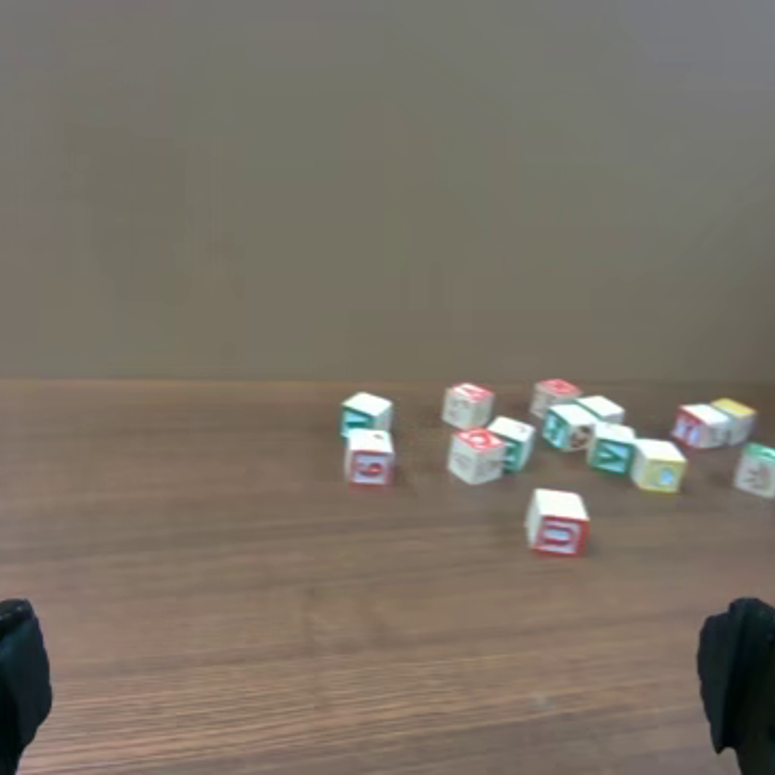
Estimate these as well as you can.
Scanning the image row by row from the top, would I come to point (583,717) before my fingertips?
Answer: No.
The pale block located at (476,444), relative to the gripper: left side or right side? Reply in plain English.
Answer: Hmm, right.
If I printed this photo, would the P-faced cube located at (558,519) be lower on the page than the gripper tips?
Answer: No.
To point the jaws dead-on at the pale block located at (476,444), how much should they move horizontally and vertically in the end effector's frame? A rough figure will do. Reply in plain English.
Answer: The gripper should go 7cm right and 19cm down.
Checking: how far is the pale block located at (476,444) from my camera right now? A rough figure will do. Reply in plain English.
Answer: Around 52cm.
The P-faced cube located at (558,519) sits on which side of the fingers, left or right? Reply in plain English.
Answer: I'd say right.
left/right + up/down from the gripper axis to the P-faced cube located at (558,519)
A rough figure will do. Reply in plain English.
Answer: You'd move 11cm right and 20cm down.
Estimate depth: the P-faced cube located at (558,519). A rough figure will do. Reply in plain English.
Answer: The depth is 44cm.
